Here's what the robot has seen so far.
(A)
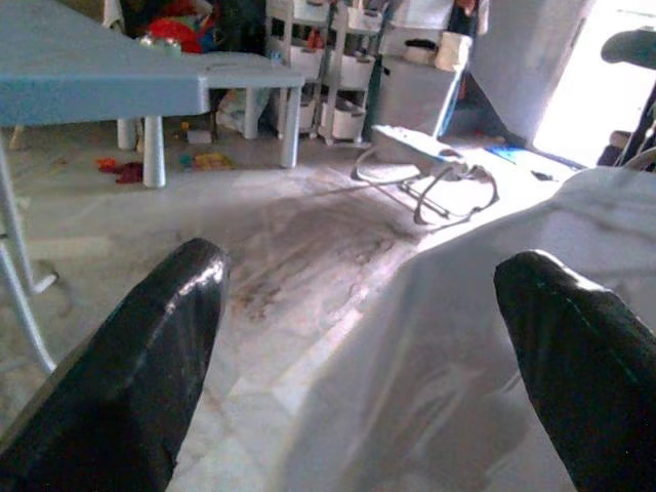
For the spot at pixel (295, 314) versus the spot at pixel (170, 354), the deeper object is the spot at pixel (295, 314).
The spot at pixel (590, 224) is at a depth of 29 cm.
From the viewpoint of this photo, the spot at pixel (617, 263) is 30 cm away.
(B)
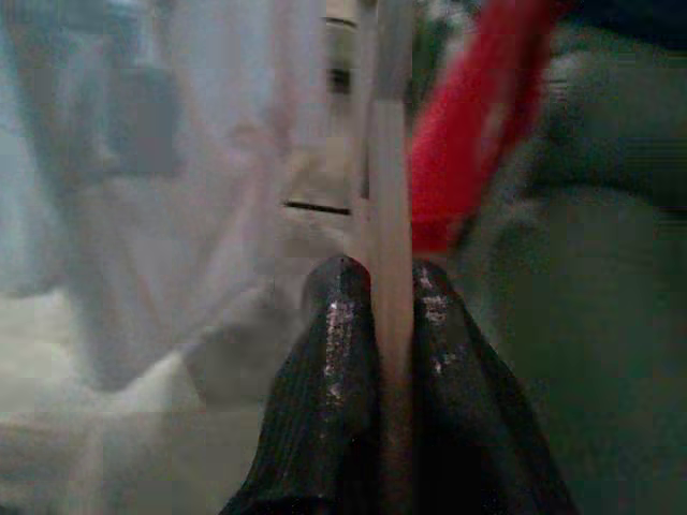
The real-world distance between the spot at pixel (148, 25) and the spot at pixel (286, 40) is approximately 17 cm.
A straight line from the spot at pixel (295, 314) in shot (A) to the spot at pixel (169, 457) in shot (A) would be 111 cm long.
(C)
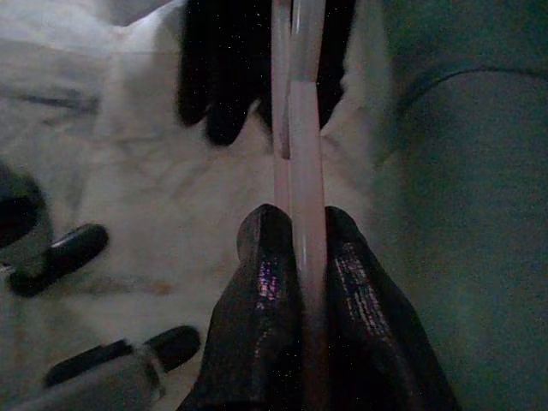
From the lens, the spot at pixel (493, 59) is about 45 cm away.
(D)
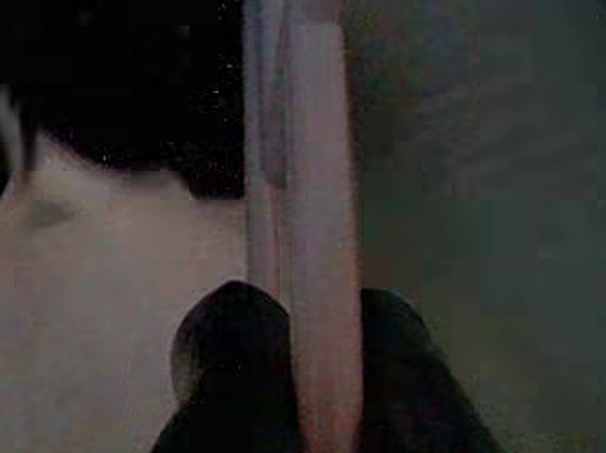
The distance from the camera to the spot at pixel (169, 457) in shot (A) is 7 cm.
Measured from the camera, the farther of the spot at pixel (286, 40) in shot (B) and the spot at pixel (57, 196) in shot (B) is the spot at pixel (286, 40) in shot (B).
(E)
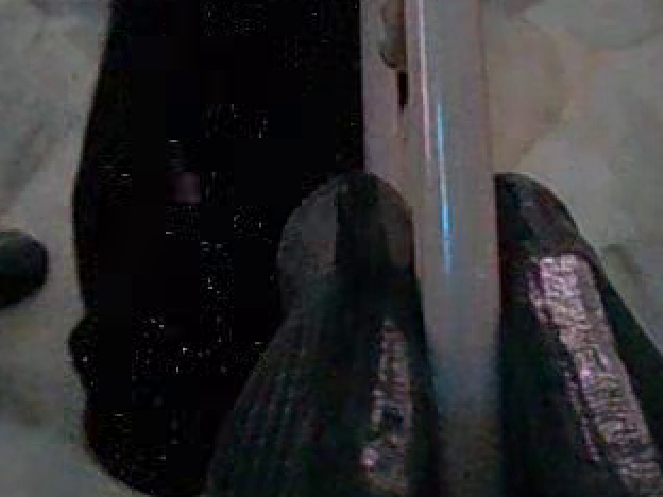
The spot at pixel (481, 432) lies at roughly 7 cm from the camera.
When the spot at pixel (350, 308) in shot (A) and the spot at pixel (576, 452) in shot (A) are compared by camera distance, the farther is the spot at pixel (350, 308) in shot (A).
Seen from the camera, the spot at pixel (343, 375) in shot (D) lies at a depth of 7 cm.
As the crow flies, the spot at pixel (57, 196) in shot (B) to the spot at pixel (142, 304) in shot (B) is 20 cm.
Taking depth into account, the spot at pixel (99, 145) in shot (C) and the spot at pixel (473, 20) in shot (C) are 72 cm apart.
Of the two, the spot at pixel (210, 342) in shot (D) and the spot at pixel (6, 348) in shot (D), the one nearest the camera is the spot at pixel (210, 342) in shot (D).
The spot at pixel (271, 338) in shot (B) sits 85 cm from the camera.
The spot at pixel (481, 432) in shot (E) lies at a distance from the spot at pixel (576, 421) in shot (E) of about 1 cm.
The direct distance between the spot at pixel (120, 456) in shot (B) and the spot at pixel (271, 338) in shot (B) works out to 31 cm.
